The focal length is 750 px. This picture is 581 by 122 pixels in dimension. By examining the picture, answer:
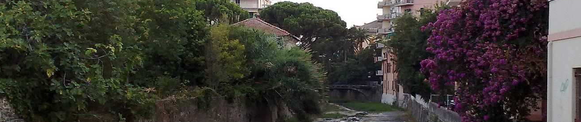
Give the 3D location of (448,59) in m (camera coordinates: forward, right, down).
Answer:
(17.22, 3.65, -0.03)

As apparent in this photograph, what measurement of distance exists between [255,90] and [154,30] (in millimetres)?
9026

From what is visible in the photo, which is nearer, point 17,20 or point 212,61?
point 17,20

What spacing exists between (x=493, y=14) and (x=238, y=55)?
16200 mm

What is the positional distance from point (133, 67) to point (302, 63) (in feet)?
46.5

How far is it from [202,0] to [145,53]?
1350 inches

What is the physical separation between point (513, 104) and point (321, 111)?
21.2 meters

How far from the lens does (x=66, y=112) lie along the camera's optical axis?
17588 millimetres

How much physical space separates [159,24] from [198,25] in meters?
3.27

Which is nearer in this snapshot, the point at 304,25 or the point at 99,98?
the point at 99,98

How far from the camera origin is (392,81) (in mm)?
73850

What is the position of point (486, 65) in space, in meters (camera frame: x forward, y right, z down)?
(15.85, 4.19, 0.11)

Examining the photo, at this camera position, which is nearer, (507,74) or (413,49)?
(507,74)

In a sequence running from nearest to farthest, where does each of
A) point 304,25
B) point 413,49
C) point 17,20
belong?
point 17,20 → point 413,49 → point 304,25

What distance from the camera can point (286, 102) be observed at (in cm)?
3504

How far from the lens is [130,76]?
83.3ft

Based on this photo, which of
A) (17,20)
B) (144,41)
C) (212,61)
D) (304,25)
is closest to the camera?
(17,20)

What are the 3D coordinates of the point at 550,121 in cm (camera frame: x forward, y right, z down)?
(1296, 458, 107)

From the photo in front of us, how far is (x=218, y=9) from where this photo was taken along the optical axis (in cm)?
5985

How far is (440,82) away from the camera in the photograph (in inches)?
722

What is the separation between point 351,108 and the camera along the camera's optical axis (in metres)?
71.4

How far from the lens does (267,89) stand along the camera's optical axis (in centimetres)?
3500

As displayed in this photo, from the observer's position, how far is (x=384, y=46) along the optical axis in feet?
236
